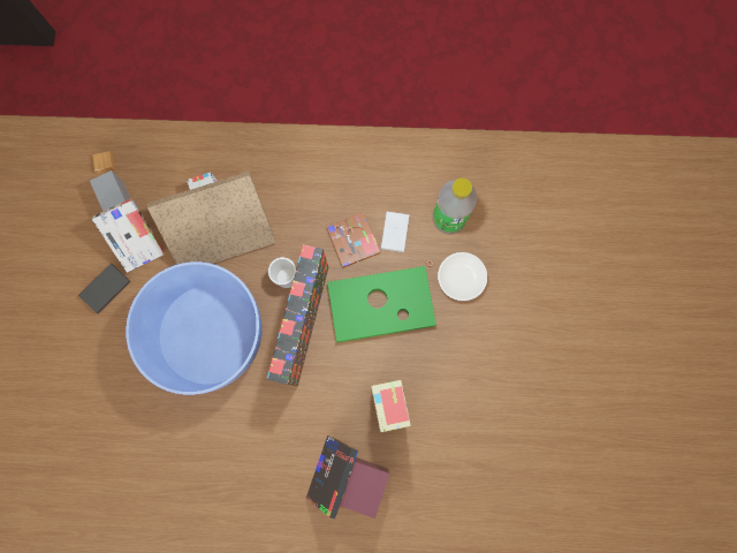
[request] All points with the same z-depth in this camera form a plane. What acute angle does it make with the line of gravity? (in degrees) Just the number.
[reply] 79
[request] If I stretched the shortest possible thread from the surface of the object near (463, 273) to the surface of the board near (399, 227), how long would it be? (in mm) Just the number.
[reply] 69
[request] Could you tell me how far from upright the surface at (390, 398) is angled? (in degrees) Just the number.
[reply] 90
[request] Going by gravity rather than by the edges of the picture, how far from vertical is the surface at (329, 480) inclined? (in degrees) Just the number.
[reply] 27
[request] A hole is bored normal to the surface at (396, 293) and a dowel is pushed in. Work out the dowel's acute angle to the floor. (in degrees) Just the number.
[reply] 90
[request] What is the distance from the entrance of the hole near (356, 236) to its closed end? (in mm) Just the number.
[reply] 5
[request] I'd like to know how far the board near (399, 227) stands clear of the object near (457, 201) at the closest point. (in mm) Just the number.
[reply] 41
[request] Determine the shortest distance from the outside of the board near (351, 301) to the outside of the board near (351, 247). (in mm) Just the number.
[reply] 24
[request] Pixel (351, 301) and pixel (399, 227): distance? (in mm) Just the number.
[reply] 156
